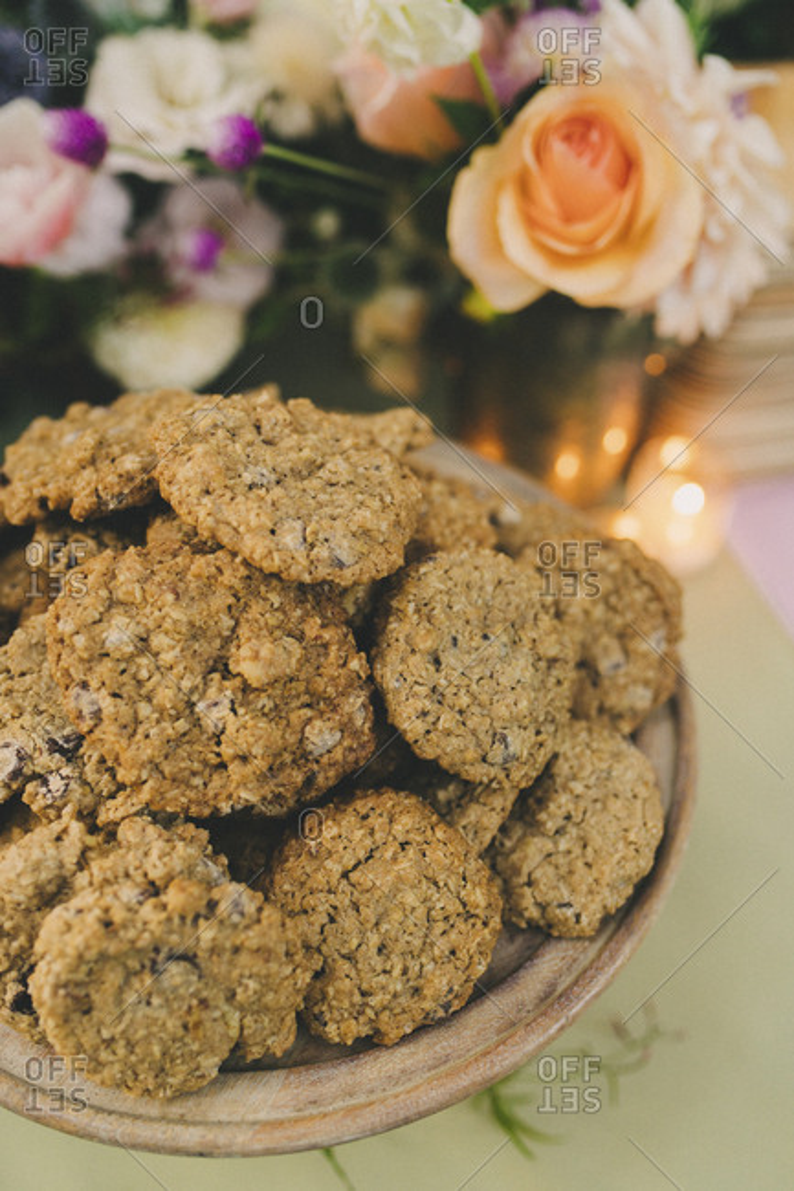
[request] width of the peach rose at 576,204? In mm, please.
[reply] 79
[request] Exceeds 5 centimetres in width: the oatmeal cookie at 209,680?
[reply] yes
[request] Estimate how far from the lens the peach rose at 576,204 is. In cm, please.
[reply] 43.9
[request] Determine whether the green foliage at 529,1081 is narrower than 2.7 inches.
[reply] yes
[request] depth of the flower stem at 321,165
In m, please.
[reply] 0.471
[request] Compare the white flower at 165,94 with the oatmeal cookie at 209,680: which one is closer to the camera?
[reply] oatmeal cookie
